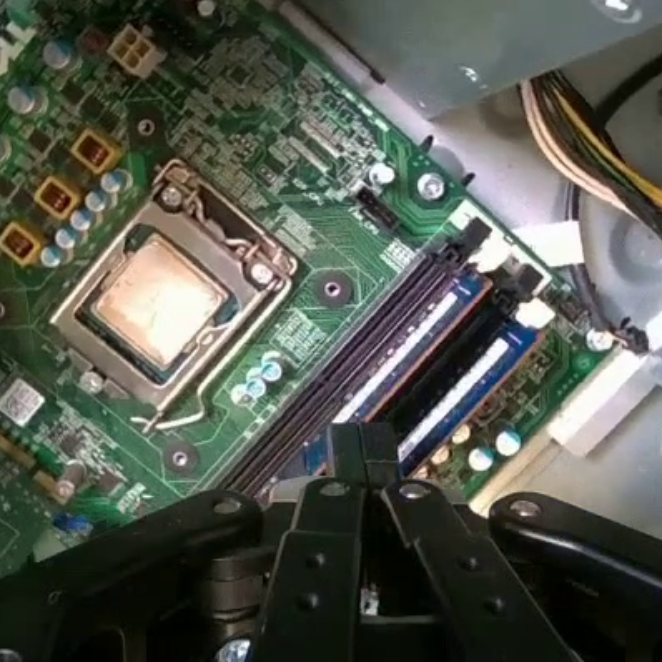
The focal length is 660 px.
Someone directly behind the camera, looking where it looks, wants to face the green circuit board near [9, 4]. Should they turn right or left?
Left
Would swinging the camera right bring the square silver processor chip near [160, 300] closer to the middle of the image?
No
